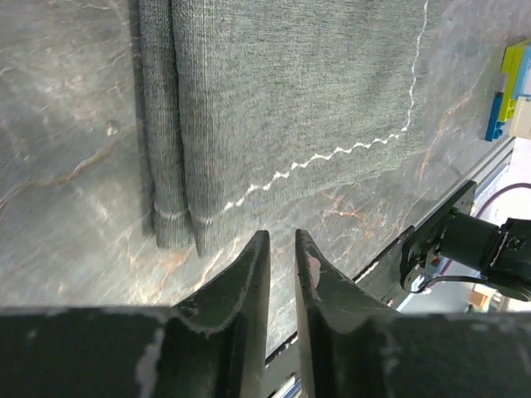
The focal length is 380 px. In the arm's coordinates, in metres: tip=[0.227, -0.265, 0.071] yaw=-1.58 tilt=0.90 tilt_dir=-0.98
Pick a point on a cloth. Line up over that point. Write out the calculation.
Cloth: pixel (291, 67)
Where the gripper would land: (227, 210)
Gap right in the picture ≈ 0.069 m
Gap up in the picture ≈ 0.055 m
Picture right, in the arm's axes = (cos(yaw), sin(yaw)) = (cos(-1.58), sin(-1.58)) = (-0.009, -1.000)
Picture up, in the arm's axes = (-sin(yaw), cos(yaw)) = (1.000, -0.009)
Move = gap right × picture right + gap up × picture up = 0.069 × (-0.009, -1.000) + 0.055 × (1.000, -0.009) = (0.054, -0.069) m
Target = tip + move = (0.227, -0.265) + (0.054, -0.069) = (0.281, -0.334) m
Distance to move = √(0.054² + (-0.069)²) = 0.088 m
Lined up to begin with (within 0.02 m)? 0.088 ≥ 0.02, so no
